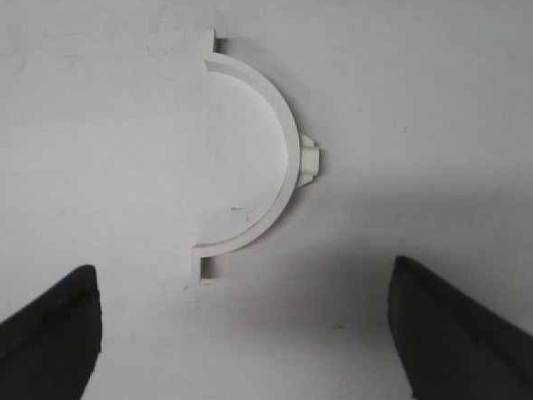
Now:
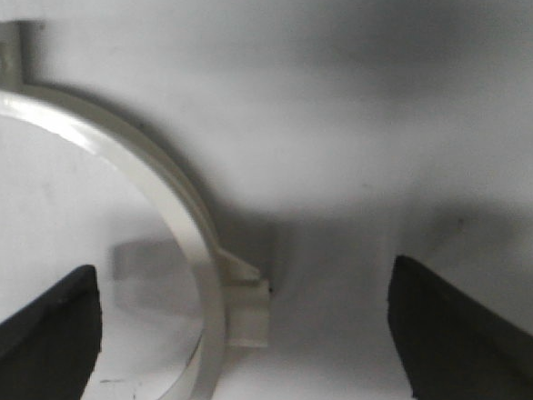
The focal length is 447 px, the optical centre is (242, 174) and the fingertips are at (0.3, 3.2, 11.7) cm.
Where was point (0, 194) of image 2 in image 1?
[197, 110]
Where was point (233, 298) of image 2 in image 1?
[303, 150]
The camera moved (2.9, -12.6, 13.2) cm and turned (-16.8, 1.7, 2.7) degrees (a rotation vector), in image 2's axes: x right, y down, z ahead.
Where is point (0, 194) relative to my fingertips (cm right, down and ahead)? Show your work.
In image 1: (197, 110)
Lens distortion: small
With the camera's turn undone = (197, 110) rotated by (16.8, -1.7, -2.7) degrees = (172, -32)
Disparity in y = -32 - 194 = -226 px
Pixels from centre = -32 - 174 = -206 px
Depth = (focal length × move down - pixels from centre × move ahead) / disparity = (447 × (-12.6) - (-206) × 13.2) / (-226) = (-5632.2 - (-2719.2)) / (-226) = -2913 / (-226) = 12.9 cm
Right of the camera = (x - centre x) × depth / focal length = (0 - 242) × 12.9 / 447 = -7.0 cm
Down from the camera = (y - centre y) × depth / focal length = (194 - 174) × 12.9 / 447 = 0.6 cm
Offset = (right, down, depth) - fingertips = (-7.0, 0.6, 12.9) - (0.3, 3.2, 11.7) = (-7.3, -2.6, 1.2) cm
Between the fingers? no
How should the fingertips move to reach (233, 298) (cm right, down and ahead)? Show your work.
In image 1: (303, 150)
Lens distortion: small
With the camera's turn undone = (303, 150) rotated by (16.8, -1.7, -2.7) degrees = (288, 10)
Disparity in y = 10 - 298 = -288 px
Pixels from centre = 10 - 174 = -164 px
Depth = (focal length × move down - pixels from centre × move ahead) / disparity = (447 × (-12.6) - (-164) × 13.2) / (-288) = (-5632.2 - (-2164.8)) / (-288) = -3467.4 / (-288) = 12.0 cm
Right of the camera = (x - centre x) × depth / focal length = (233 - 242) × 12.0 / 447 = -0.2 cm
Down from the camera = (y - centre y) × depth / focal length = (298 - 174) × 12.0 / 447 = 3.3 cm
Offset = (right, down, depth) - fingertips = (-0.2, 3.3, 12.0) - (0.3, 3.2, 11.7) = (-0.5, 0.1, 0.3) cm
Between the fingers? yes
